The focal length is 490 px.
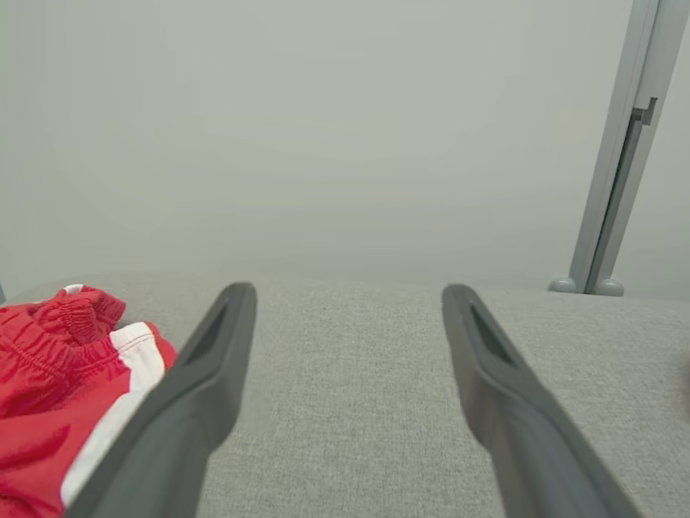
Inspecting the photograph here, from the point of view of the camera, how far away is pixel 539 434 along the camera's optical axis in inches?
2.66

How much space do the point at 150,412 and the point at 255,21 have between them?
0.641 m

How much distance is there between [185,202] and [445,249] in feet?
1.293

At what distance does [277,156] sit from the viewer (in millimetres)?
691

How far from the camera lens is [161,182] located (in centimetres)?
73.4

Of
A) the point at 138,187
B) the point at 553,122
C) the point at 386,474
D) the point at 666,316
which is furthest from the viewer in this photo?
the point at 138,187

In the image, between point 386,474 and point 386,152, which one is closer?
point 386,474

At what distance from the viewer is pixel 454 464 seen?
0.800 ft

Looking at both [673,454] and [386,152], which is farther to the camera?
[386,152]

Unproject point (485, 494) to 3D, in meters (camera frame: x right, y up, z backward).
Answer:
(0.067, -0.112, -0.227)

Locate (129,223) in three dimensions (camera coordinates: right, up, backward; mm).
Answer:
(-334, 55, -771)

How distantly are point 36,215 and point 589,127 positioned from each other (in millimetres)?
832

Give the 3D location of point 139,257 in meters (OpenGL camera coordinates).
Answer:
(-0.329, 0.002, -0.796)

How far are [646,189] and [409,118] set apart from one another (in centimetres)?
33.7

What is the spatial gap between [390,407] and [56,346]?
0.611ft

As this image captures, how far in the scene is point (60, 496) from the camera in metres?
0.198

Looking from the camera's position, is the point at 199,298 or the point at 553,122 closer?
the point at 199,298

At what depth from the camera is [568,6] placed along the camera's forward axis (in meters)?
0.564

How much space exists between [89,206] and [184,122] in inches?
8.69

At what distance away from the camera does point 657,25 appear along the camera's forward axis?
562 mm

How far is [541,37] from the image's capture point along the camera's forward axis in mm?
582

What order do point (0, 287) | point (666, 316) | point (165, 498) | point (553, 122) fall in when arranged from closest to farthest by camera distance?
point (165, 498), point (666, 316), point (553, 122), point (0, 287)

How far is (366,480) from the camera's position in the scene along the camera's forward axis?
0.237 metres
